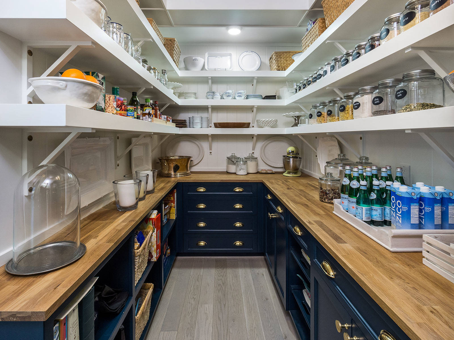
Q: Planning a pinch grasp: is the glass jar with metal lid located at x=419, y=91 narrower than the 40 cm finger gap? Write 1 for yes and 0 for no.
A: 1
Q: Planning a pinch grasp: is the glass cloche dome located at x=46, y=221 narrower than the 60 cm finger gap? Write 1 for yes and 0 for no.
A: 1
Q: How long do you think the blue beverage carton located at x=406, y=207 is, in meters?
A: A ruler laid along the blue beverage carton located at x=406, y=207 would read about 0.173 m.
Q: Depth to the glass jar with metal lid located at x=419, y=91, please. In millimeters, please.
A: The camera is separated from the glass jar with metal lid located at x=419, y=91 by 1244 mm.
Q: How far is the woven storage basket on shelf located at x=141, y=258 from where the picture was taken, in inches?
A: The z-distance from the camera to the woven storage basket on shelf located at x=141, y=258 is 69.8 in.
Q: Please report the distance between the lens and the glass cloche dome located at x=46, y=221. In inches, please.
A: From the lens, the glass cloche dome located at x=46, y=221 is about 50.6 in away.
